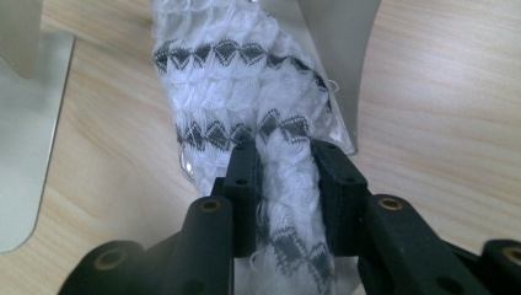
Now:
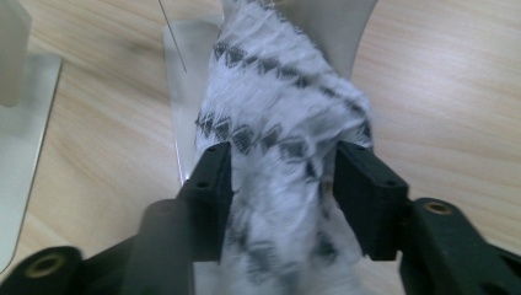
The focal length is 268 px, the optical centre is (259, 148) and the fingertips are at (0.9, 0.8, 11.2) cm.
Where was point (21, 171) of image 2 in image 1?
[39, 145]
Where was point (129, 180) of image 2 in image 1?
[145, 153]
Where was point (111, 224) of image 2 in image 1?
[128, 196]
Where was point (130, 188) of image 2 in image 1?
[146, 161]
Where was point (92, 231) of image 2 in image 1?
[110, 203]
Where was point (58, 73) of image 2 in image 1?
[71, 50]
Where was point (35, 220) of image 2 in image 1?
[54, 193]
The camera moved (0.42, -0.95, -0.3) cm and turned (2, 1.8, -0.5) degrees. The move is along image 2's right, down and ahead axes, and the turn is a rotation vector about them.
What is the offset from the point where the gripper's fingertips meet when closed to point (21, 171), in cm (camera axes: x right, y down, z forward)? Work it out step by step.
Same point in image 1: (39, 145)
Lens distortion: small
Corrected for the turn = (39, 145) rotated by (-2, -1.8, 0.5) degrees = (25, 152)
Disparity in y = 152 - 171 = -19 px
Pixels from centre = 152 - 148 = 4 px
Depth = (focal length * move down - pixels from centre * move ahead) / disparity = (268 * (-0.95) - 4 * (-0.3)) / (-19) = (-254.6 - (-1.2)) / (-19) = -253.4 / (-19) = 13.3 cm
Right of the camera = (x - centre x) * depth / focal length = (21 - 259) * 13.3 / 268 = -11.8 cm
Down from the camera = (y - centre y) * depth / focal length = (171 - 148) * 13.3 / 268 = 1.1 cm
Offset = (right, down, depth) - fingertips = (-11.8, 1.1, 13.3) - (0.9, 0.8, 11.2) = (-12.7, 0.3, 2.1) cm
Between the fingers? no
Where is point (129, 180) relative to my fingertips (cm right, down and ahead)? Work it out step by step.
Same point in image 1: (145, 153)
Lens distortion: small
Corrected for the turn = (145, 153) rotated by (-2, -1.8, 0.5) degrees = (135, 161)
Disparity in y = 161 - 180 = -19 px
Pixels from centre = 161 - 148 = 13 px
Depth = (focal length * move down - pixels from centre * move ahead) / disparity = (268 * (-0.95) - 13 * (-0.3)) / (-19) = (-254.6 - (-3.9)) / (-19) = -250.7 / (-19) = 13.2 cm
Right of the camera = (x - centre x) * depth / focal length = (129 - 259) * 13.2 / 268 = -6.4 cm
Down from the camera = (y - centre y) * depth / focal length = (180 - 148) * 13.2 / 268 = 1.6 cm
Offset = (right, down, depth) - fingertips = (-6.4, 1.6, 13.2) - (0.9, 0.8, 11.2) = (-7.3, 0.8, 2.0) cm
Between the fingers? no
